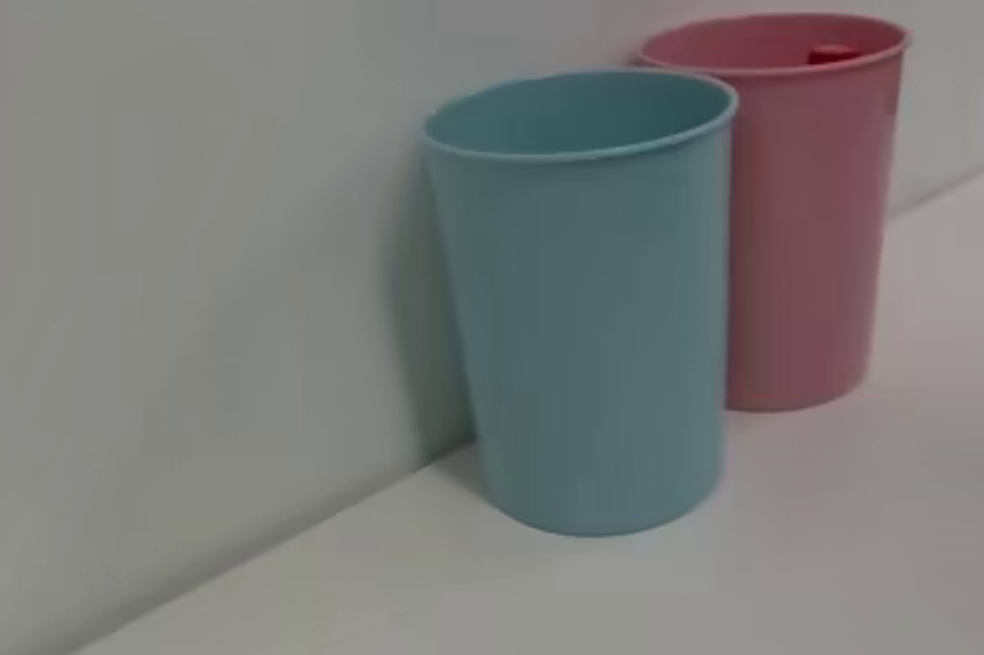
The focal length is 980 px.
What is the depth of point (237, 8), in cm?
46.2
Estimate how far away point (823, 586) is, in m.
0.506
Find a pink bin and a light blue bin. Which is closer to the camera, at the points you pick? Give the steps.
Pink bin: pixel (815, 125), depth ≈ 54.4 cm
Light blue bin: pixel (586, 260), depth ≈ 46.6 cm
Comparison: 46.6 < 54.4
Closer: light blue bin
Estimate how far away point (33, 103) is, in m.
0.423
